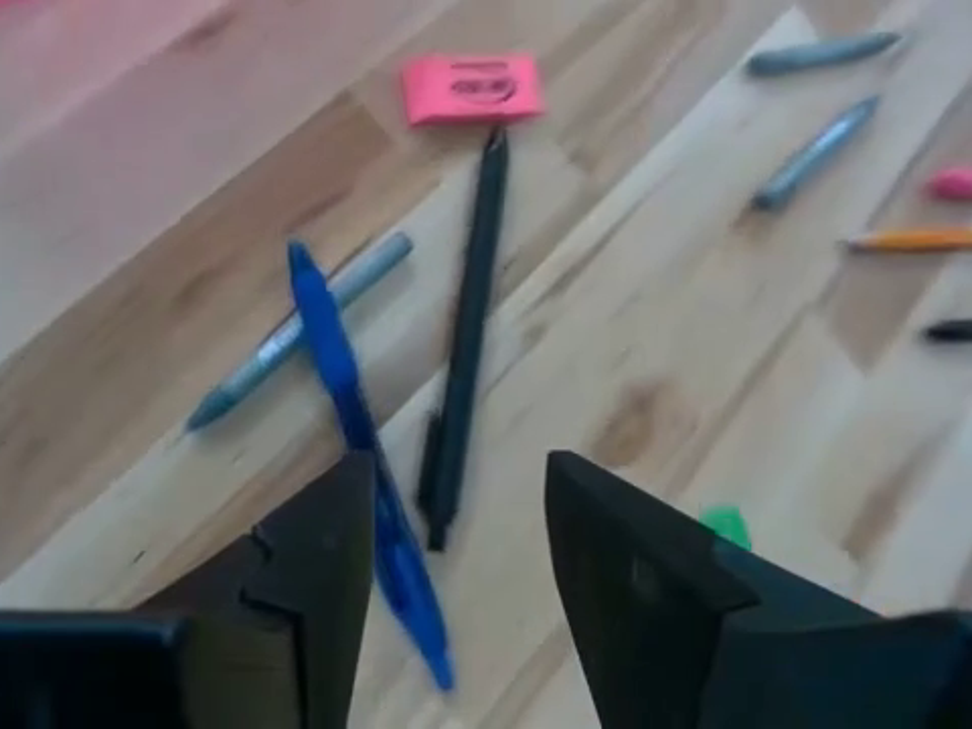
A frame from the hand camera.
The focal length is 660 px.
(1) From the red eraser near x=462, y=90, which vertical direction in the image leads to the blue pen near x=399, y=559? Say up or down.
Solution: down
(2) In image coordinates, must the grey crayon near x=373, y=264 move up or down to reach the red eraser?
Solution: up
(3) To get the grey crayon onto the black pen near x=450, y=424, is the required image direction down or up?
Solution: down
